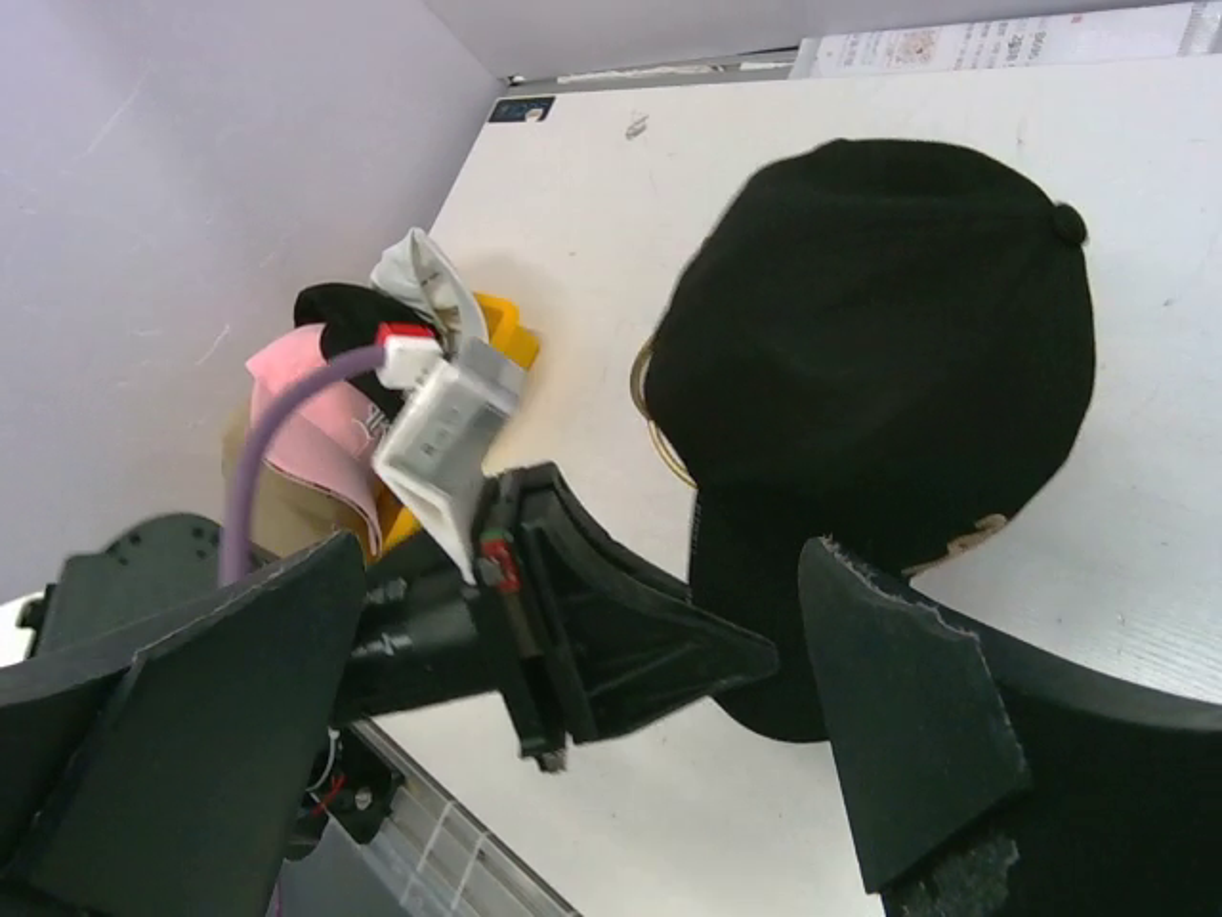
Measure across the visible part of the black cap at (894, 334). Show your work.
Physical size ≈ 18.5 cm
Edge pixels: (689, 569), (1028, 182)
Size in the image = √((1028 - 689)² + (569 - 182)²) = 514 px
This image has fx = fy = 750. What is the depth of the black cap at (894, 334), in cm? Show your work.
Distance = focal length · physical size / size in the image = 750 · 18.5 / 514 = 27.0 cm
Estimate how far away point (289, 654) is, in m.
0.117
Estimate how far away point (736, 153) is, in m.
0.691
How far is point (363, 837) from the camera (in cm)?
65.6
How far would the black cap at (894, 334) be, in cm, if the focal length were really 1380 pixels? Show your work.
Distance = focal length · physical size / size in the image = 1380 · 18.5 / 514 = 49.7 cm
